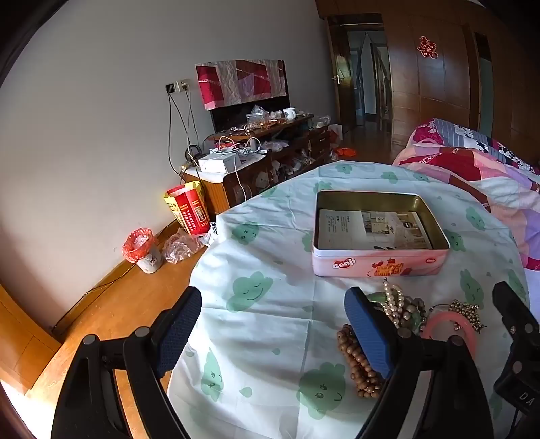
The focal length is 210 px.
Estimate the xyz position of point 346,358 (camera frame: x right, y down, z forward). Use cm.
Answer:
(7.2, 12.1, 16.4)

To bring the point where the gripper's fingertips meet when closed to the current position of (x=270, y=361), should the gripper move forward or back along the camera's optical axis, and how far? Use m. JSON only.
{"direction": "forward", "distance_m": 0.047}

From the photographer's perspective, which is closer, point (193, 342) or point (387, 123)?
point (193, 342)

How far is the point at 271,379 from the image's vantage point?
0.521ft

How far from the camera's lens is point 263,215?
0.383 m

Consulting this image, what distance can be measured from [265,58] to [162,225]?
5.733 ft

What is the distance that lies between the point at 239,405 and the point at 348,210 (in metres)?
0.351

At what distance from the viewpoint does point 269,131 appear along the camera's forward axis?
1.289m

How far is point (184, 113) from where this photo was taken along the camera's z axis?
119.5 centimetres

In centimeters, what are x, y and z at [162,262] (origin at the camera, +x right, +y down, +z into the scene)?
(-71.8, 19.9, 122.3)

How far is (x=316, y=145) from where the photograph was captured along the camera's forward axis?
5.995 feet

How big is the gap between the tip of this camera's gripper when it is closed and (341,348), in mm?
107

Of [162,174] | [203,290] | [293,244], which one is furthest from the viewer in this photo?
[162,174]

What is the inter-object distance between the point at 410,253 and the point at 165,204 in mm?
1500

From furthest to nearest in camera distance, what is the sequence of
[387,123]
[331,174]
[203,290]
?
[387,123]
[331,174]
[203,290]

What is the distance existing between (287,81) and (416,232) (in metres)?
2.156

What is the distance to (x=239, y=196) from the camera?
4.200ft

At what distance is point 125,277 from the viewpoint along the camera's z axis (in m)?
1.179

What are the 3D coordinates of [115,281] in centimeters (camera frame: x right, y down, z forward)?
(-112.9, 35.2, 115.6)

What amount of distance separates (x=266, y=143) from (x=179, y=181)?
2.281 feet

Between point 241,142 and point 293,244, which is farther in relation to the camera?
point 241,142

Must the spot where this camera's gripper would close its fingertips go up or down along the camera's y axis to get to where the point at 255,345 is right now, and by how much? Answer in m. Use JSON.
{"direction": "down", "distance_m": 0.084}

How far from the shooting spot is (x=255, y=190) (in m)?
1.394

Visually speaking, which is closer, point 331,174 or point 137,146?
point 331,174

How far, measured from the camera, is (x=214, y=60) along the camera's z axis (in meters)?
1.145

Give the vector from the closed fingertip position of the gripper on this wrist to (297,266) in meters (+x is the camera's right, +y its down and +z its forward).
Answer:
(0.035, 0.013, 0.156)

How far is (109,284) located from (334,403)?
5.288 ft
